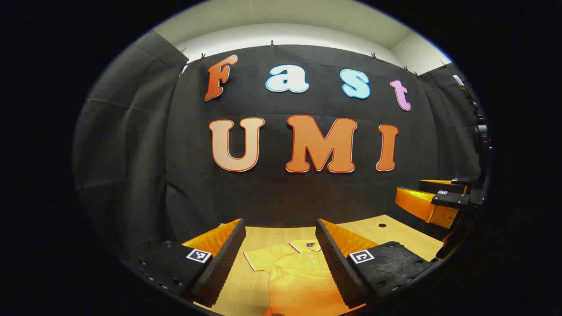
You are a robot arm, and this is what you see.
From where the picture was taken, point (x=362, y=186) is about 0.760 m away.
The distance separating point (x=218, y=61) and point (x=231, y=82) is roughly 0.379 m.
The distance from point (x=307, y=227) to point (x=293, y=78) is 1.059 m.
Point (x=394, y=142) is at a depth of 0.725 m.
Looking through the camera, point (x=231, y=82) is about 0.748 m away.
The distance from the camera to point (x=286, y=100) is 0.740 m.
